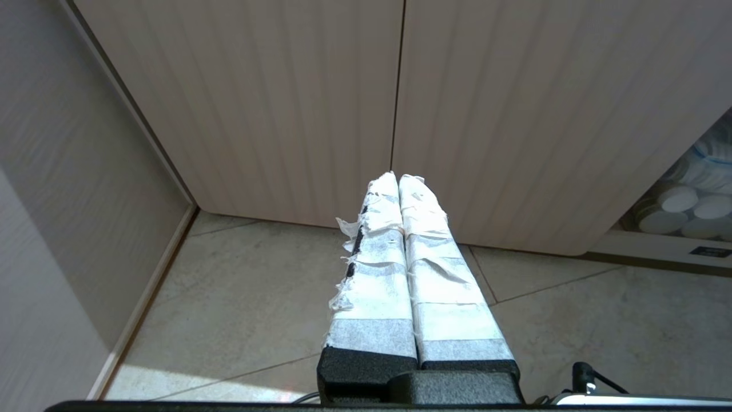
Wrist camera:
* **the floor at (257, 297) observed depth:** 78.4 centimeters
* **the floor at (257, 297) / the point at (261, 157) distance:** 30.1 centimeters
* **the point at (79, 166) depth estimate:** 56.9 centimeters
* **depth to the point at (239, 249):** 85.5 centimeters
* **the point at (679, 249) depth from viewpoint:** 75.2 centimeters
